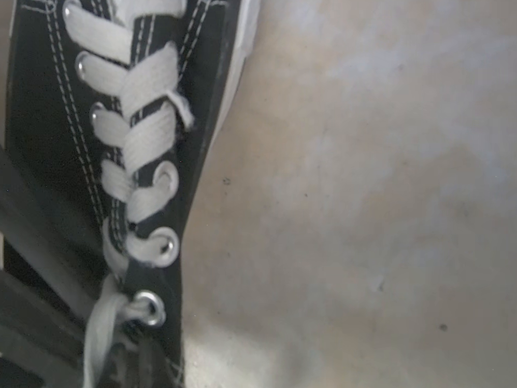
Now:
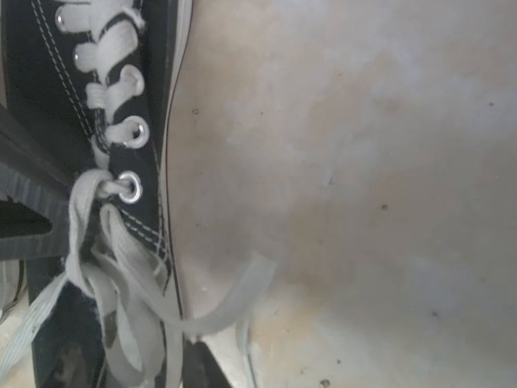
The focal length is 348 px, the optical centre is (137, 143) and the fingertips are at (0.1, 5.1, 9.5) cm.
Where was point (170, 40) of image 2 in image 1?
[212, 118]
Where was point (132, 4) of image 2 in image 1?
[177, 83]
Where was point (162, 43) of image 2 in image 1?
[208, 122]
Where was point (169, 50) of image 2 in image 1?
[209, 130]
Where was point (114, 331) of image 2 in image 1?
out of view
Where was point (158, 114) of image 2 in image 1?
[187, 203]
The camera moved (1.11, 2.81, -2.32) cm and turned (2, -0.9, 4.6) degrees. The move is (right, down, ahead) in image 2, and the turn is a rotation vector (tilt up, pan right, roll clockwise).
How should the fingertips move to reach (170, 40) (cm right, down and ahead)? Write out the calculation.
In image 1: (212, 118)
Lens distortion: small
Without the rotation = (212, 118) rotated by (-2, 0.9, -4.6) degrees = (216, 124)
Parallax in y = 124 - 40 = 84 px
Pixels from centre = 124 - 143 = -19 px
Depth = (focal length * move down - pixels from centre * move ahead) / parallax = (348 * 2.81 - (-19) * (-2.32)) / 84 = (977.88 - 44.08) / 84 = 933.8 / 84 = 11.1 cm
Right of the camera ≈ 1.1 cm
Down from the camera ≈ -3.1 cm
From the fingertips = (right, down, depth) - fingertips = (1.1, -3.1, 11.1) - (0.1, 5.1, 9.5) = (1.0, -8.2, 1.6) cm
Between the fingers? no
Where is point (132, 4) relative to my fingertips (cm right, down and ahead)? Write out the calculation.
In image 1: (177, 83)
Lens distortion: small, but non-square pixels can throw off triangulation
Depth by eye ≈ 11.7 cm
Right of the camera ≈ -0.1 cm
Down from the camera ≈ -4.3 cm
From the fingertips = (right, down, depth) - fingertips = (-0.1, -4.3, 11.7) - (0.1, 5.1, 9.5) = (-0.2, -9.4, 2.2) cm
Between the fingers? no
